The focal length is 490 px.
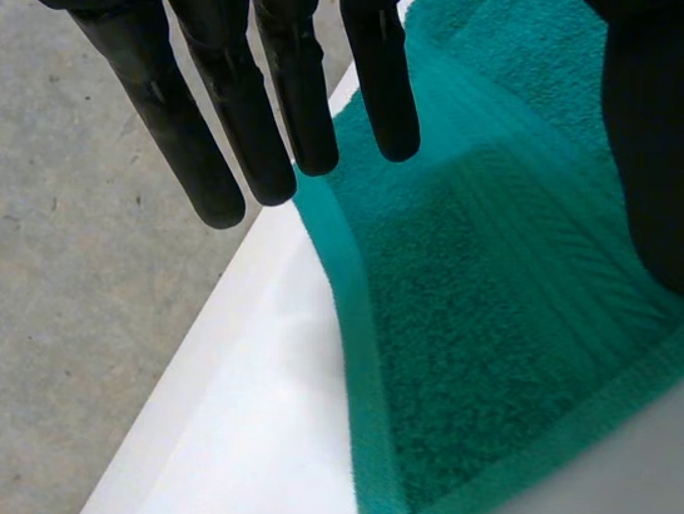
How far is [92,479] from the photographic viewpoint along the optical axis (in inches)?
16.53

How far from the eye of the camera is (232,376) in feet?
0.928

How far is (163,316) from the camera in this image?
0.456 metres

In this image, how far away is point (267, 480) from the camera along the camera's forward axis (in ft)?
0.618

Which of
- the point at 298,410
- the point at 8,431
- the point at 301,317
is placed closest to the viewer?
the point at 298,410

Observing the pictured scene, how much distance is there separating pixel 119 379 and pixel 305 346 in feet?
0.935

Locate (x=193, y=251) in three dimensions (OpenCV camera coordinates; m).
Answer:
(-0.140, -0.005, 0.472)

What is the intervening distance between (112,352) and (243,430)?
255 mm

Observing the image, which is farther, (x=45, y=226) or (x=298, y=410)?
(x=45, y=226)

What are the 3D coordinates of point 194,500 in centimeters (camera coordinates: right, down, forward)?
(-6.9, 11.5, 23.5)

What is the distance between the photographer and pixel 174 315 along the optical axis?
0.460 metres

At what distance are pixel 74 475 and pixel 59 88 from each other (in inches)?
12.87

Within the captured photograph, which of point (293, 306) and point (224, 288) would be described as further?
point (224, 288)

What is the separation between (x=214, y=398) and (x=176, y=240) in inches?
8.61

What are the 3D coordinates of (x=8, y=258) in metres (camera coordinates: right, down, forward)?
(-0.268, 0.001, 0.405)

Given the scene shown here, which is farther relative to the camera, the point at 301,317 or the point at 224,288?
the point at 224,288

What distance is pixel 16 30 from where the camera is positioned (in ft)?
1.376

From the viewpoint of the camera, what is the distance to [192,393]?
335mm

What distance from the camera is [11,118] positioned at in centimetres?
41.4

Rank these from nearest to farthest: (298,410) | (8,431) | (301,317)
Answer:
(298,410) → (301,317) → (8,431)

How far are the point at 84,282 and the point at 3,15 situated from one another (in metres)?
0.230

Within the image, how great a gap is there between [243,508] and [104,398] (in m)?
0.290

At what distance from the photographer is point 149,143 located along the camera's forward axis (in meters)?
0.462
